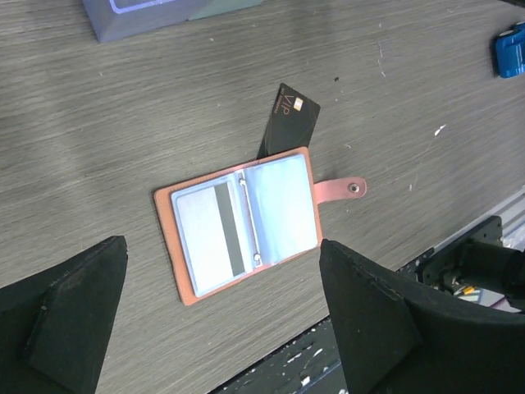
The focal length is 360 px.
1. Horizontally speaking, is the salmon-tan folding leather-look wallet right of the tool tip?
yes
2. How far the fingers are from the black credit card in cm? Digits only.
22.7
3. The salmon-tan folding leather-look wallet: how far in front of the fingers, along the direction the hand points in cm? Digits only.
11.0
